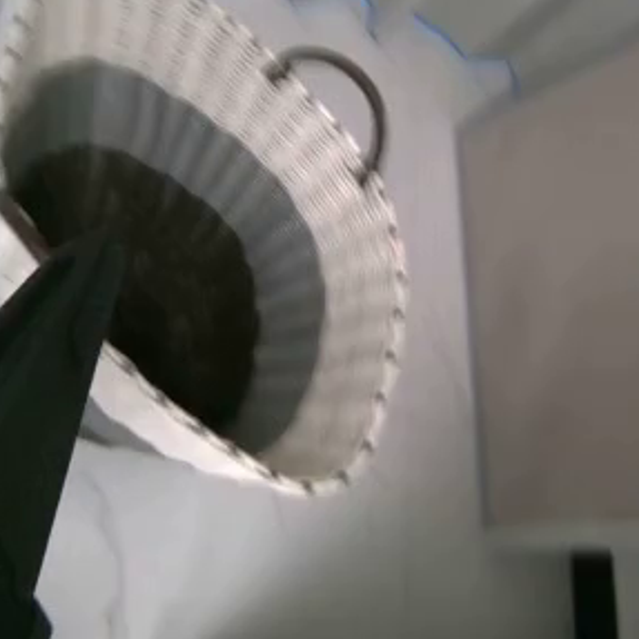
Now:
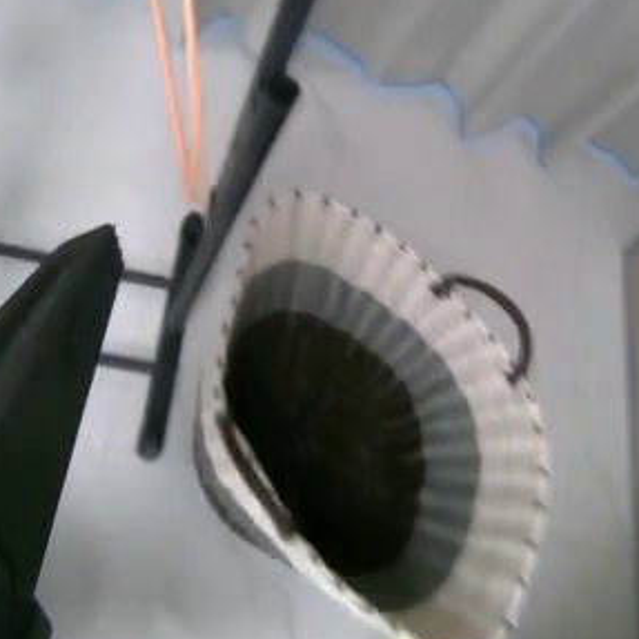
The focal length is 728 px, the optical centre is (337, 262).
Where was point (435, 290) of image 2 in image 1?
[271, 76]
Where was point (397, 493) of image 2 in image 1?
[228, 359]
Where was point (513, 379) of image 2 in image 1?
[363, 179]
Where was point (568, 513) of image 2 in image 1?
[410, 390]
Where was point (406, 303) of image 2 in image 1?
[236, 106]
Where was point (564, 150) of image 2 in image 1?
[393, 21]
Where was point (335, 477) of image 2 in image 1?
[154, 351]
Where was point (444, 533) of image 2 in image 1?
[285, 383]
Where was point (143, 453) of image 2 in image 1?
out of view
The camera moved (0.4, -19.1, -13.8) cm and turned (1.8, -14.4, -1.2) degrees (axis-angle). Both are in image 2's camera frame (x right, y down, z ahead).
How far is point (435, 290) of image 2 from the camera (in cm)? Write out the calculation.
Match in image 1: (271, 76)
Lens distortion: small
Without the rotation = (271, 76) rotated by (-1.8, 14.4, 1.2) degrees = (459, 99)
Shift in y = 99 − 290 = -191 px
Pixels from centre = 99 − 262 = -163 px
Depth = (focal length × move down − pixels from centre × move ahead) ÷ shift = (728 × (-19.1) − (-163) × (-13.8)) ÷ (-191) = (-13904.8 − 2249.4) ÷ (-191) = -16154.2 ÷ (-191) = 84.6 cm
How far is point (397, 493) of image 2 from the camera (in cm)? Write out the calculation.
Match in image 1: (228, 359)
Lens distortion: small
Without the rotation = (228, 359) rotated by (-1.8, 14.4, 1.2) degrees = (410, 381)
Shift in y = 381 − 493 = -112 px
Pixels from centre = 381 − 262 = 119 px
Depth = (focal length × move down − pixels from centre × move ahead) ÷ shift = (728 × (-19.1) − 119 × (-13.8)) ÷ (-112) = (-13904.8 − (-1642.2)) ÷ (-112) = -12262.6 ÷ (-112) = 109.5 cm
